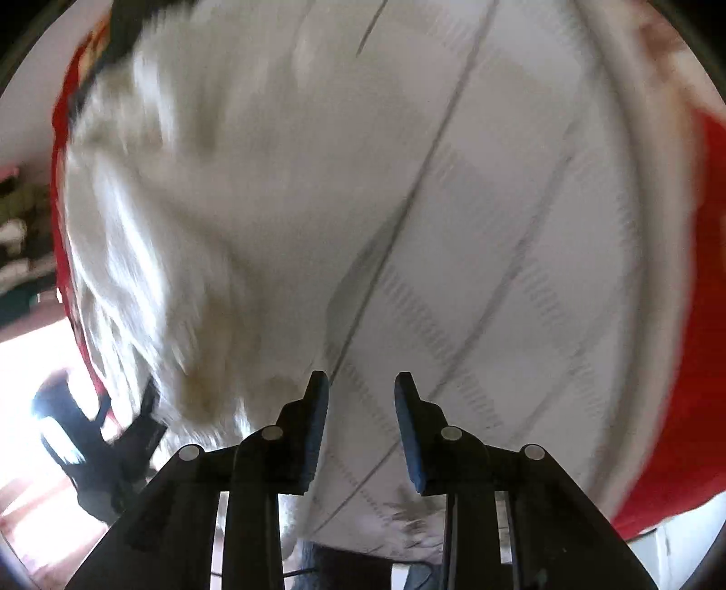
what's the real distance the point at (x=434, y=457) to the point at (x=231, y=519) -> That's roughly 5.5 centimetres.
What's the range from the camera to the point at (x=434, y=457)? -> 6.8 centimetres, roughly.
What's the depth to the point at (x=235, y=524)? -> Estimated at 4.4 centimetres.
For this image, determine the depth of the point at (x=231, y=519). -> Maybe 4.6 centimetres.
